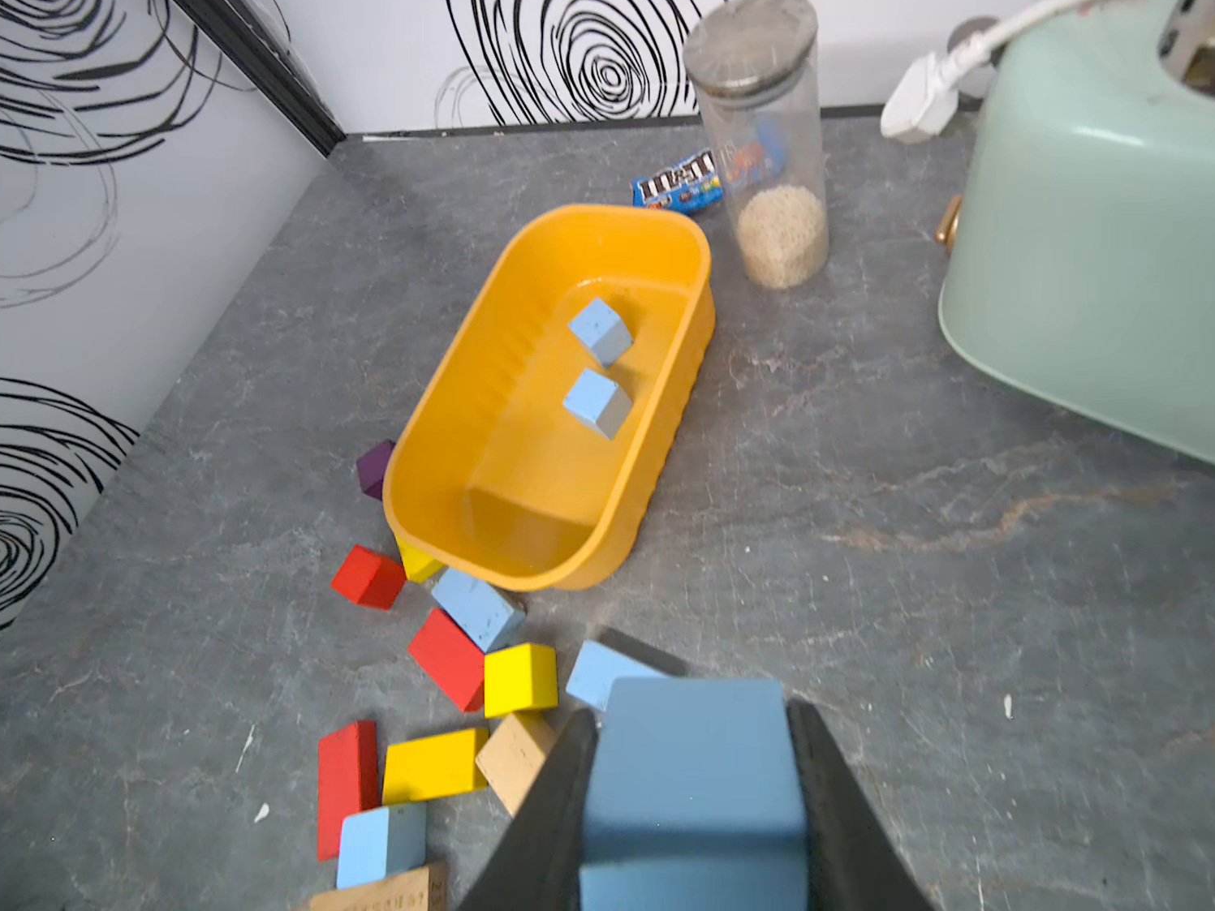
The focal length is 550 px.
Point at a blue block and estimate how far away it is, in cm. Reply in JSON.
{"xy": [383, 835], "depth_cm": 28.4}
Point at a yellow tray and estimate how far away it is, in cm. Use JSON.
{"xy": [519, 496], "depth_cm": 38.1}
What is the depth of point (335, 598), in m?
0.39
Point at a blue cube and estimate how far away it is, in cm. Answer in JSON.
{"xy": [600, 328], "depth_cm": 38.4}
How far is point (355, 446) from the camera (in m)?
0.45
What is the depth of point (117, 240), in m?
0.56
